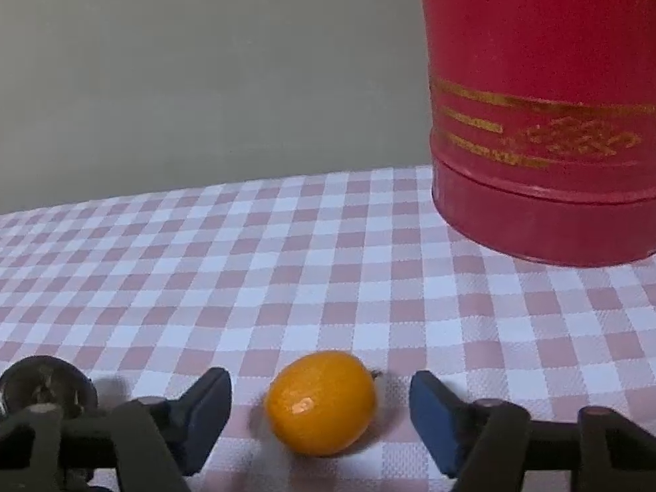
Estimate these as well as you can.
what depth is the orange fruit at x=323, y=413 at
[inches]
5.5 inches
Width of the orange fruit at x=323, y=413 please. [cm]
3.5 centimetres
